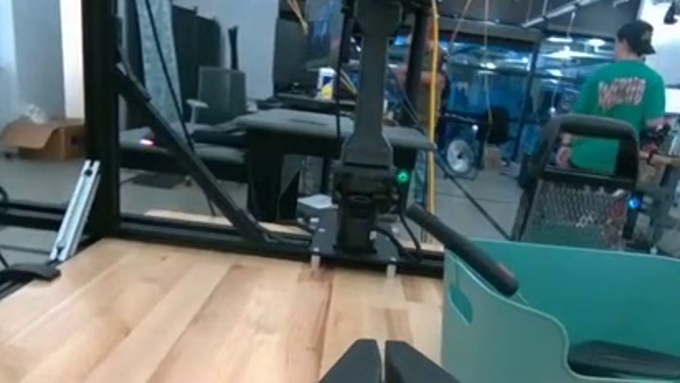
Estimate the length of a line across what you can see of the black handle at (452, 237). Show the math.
Actual span ≈ 11.6 cm
Opposite edges: (413, 205), (516, 290)
Span in pixels = √((516 - 413)² + (290 - 205)²) = 134 px
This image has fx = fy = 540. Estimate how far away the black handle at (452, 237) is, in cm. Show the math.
Distance = focal length × actual span / span in pixels = 540 × 11.6 / 134 = 46.7 cm
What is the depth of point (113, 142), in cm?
73.0
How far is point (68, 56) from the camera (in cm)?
550.4
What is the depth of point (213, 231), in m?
0.802
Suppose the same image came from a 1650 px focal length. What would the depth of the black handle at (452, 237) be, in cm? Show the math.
Distance = focal length × actual span / span in pixels = 1650 × 11.6 / 134 = 142.8 cm
